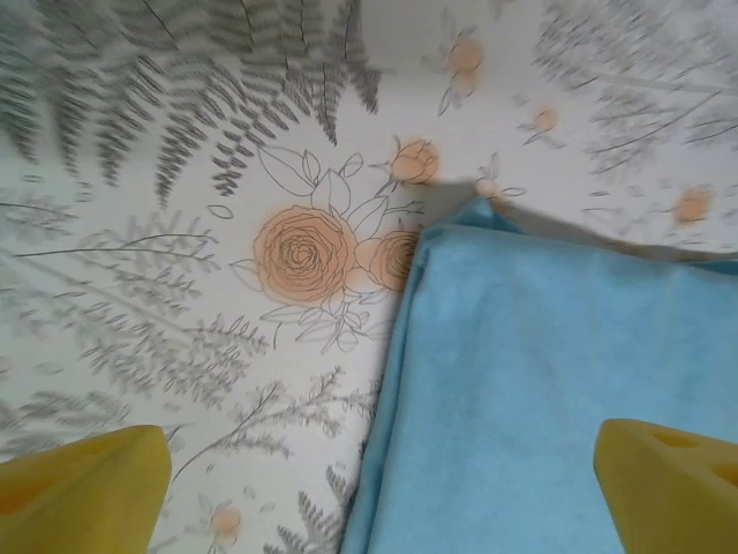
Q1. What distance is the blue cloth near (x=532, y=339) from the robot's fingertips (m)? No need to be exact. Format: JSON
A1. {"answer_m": 0.12}

